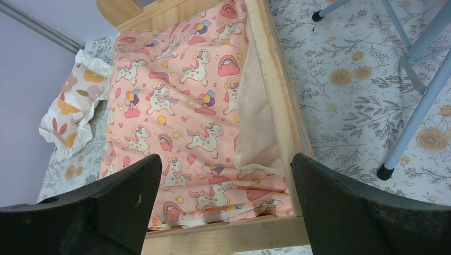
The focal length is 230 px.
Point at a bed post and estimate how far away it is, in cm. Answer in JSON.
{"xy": [119, 10], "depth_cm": 54.9}
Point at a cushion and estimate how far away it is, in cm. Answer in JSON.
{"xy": [65, 127], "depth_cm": 66.4}
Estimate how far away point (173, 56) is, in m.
0.40
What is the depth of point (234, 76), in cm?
33.8
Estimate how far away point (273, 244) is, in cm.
14.4
